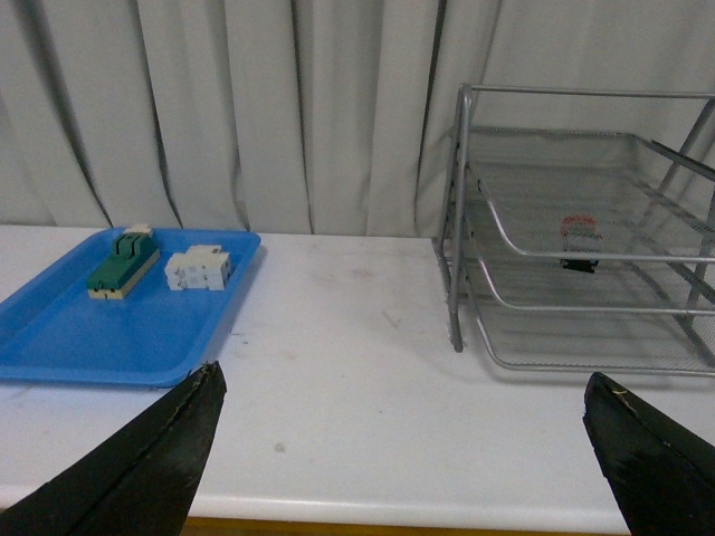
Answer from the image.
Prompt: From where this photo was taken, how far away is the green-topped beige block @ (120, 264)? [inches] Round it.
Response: About 24 inches.

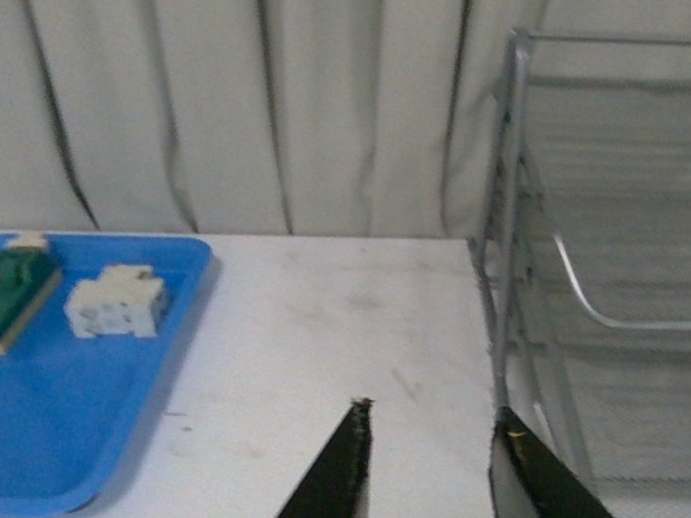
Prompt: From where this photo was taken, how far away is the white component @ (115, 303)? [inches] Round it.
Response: About 22 inches.

